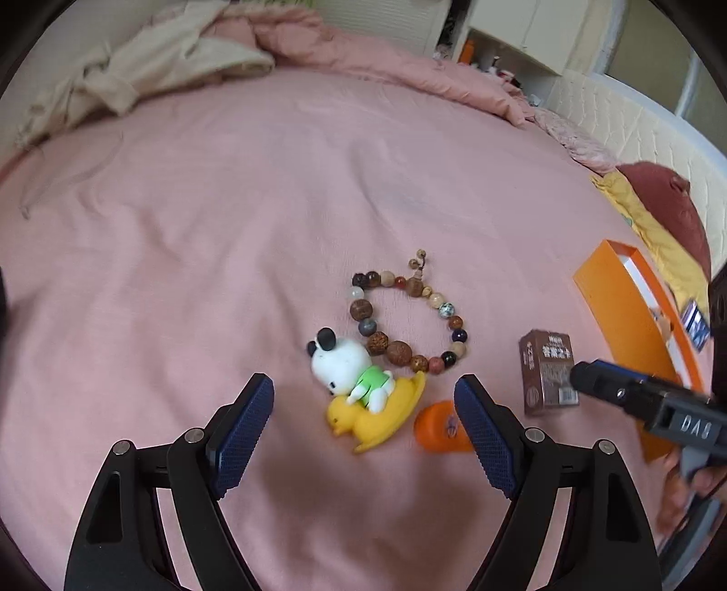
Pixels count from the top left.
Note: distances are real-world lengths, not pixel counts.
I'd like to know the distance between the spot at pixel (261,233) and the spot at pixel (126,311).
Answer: 4.2 inches
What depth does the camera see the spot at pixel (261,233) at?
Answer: 7.2 inches
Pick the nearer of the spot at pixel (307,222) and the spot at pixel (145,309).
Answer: the spot at pixel (145,309)
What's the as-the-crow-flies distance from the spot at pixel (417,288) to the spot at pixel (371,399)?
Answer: 3.4 inches
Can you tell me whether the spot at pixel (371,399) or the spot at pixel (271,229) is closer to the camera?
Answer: the spot at pixel (371,399)
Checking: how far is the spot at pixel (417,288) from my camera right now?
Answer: 7.0 inches
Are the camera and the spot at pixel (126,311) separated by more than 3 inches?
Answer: yes
